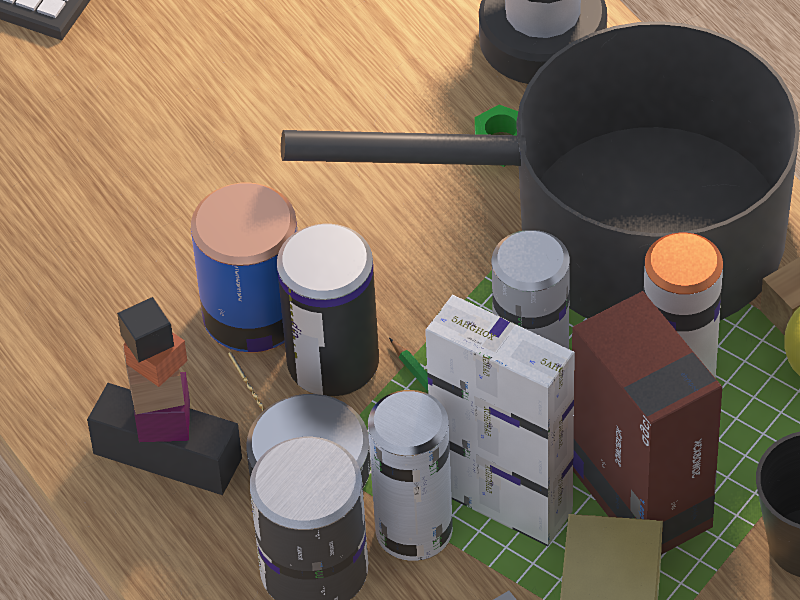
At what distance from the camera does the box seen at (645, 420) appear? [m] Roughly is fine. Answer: Around 2.2 m.
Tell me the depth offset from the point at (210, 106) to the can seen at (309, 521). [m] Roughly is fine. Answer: Around -0.4 m.
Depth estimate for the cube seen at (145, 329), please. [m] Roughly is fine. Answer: Around 2.3 m.
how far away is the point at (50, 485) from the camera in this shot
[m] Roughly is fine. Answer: Around 2.4 m.
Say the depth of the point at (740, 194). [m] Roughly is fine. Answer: Around 2.5 m.
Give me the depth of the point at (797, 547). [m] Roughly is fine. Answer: Around 2.3 m.
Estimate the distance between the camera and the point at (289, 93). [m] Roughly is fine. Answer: Around 2.6 m.
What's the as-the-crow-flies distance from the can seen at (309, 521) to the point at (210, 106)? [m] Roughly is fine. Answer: Around 0.5 m.
